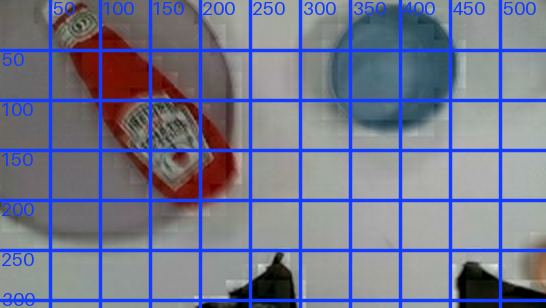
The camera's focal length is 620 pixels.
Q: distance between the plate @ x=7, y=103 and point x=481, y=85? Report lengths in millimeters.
425 millimeters

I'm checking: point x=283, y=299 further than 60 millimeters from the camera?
yes

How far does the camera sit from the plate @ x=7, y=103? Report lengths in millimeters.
545 millimeters

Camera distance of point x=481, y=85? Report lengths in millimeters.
567 millimeters

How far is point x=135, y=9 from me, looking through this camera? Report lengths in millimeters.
551 millimeters

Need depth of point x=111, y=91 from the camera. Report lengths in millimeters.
501 millimeters

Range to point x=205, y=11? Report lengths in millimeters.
557 millimeters

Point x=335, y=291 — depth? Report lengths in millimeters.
550 millimeters

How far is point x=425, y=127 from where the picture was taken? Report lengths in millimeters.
564 millimeters

